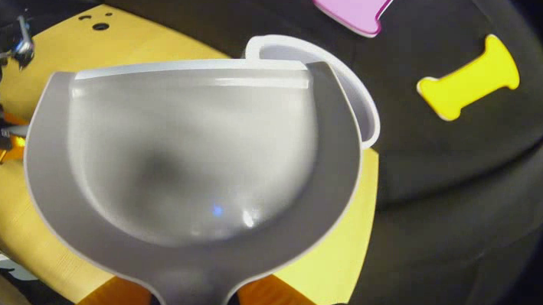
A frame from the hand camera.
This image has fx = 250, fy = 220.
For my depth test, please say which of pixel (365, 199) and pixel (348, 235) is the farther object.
pixel (365, 199)
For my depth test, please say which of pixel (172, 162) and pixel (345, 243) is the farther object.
pixel (345, 243)
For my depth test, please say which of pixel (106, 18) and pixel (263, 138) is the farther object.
pixel (106, 18)
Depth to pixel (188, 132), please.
about 15.7 centimeters
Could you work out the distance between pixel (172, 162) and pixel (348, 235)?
about 53.0 centimeters
